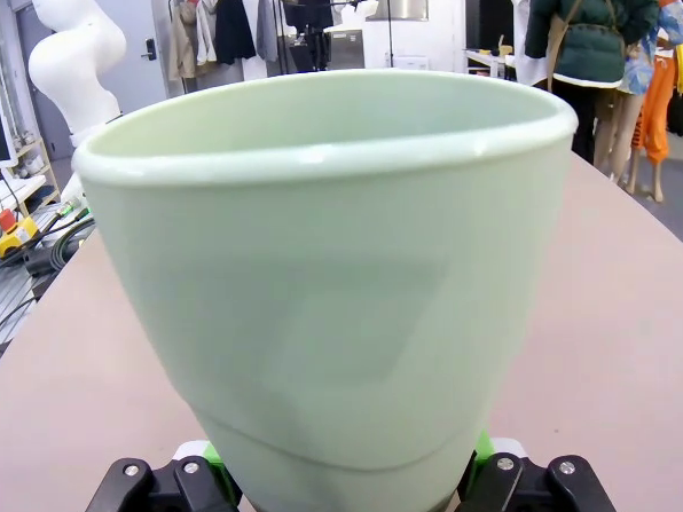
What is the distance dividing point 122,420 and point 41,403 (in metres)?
0.071

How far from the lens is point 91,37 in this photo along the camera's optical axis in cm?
58.0

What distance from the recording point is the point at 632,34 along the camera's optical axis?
53.02 inches

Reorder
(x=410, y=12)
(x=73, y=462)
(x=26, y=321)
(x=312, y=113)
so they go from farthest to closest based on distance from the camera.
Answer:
1. (x=410, y=12)
2. (x=26, y=321)
3. (x=73, y=462)
4. (x=312, y=113)

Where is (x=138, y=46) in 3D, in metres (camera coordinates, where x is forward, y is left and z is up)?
(3.084, 1.801, 1.890)

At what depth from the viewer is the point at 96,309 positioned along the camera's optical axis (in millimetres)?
286

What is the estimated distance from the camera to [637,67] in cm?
147.8

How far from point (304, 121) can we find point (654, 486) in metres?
0.217

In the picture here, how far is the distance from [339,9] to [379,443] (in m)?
0.665

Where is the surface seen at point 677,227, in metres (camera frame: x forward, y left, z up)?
(1.903, -1.997, 0.203)

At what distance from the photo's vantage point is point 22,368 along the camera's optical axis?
9.20 inches

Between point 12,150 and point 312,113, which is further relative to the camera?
point 12,150

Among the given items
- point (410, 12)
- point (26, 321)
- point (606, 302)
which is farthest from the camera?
point (410, 12)

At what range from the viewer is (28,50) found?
10.428ft

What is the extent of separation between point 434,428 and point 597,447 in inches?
6.06

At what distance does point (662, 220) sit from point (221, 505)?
8.986 ft

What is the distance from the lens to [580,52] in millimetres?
1340

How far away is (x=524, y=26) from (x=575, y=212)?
6.061ft

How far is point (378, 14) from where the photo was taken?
3.352 m

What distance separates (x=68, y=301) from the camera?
29.9cm

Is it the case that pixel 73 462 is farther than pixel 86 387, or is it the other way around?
pixel 86 387

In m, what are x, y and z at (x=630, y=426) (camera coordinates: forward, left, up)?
(0.166, -0.150, -0.086)

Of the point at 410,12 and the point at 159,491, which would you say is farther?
the point at 410,12
